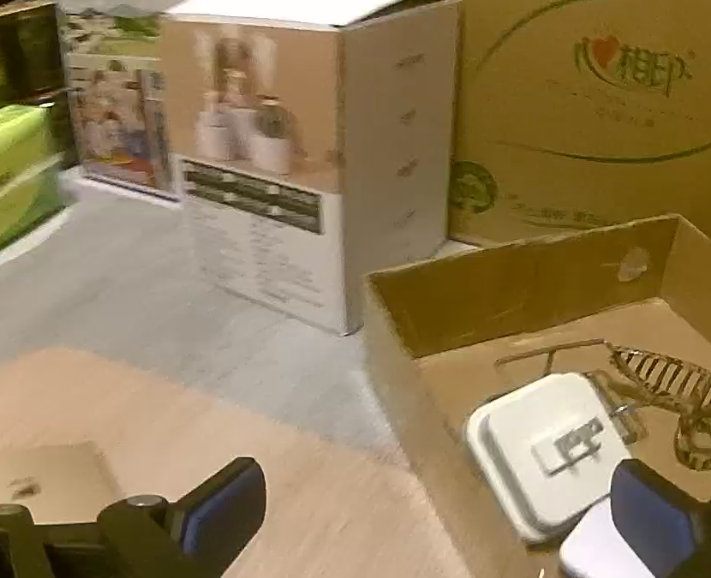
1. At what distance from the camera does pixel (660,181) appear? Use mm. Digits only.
364
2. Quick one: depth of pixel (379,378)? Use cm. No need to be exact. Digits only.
32
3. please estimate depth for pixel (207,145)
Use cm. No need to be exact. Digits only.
36
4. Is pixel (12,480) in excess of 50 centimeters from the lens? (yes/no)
No.
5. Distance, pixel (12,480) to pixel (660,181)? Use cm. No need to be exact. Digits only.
40
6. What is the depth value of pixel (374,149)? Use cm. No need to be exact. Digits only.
34
